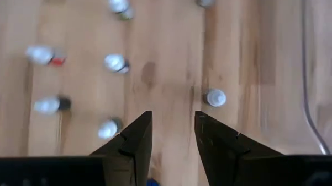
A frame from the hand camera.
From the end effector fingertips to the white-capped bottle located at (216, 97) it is 8 cm.
